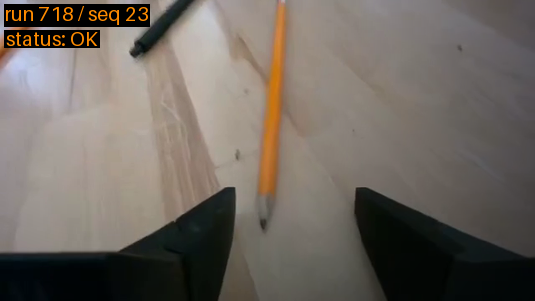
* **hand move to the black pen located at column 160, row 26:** left 0.093 m / up 0.073 m / forward 0.128 m
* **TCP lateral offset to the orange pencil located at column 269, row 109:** left 0.010 m
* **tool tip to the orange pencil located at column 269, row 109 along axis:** 0.050 m
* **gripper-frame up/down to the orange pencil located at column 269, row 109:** up 0.026 m
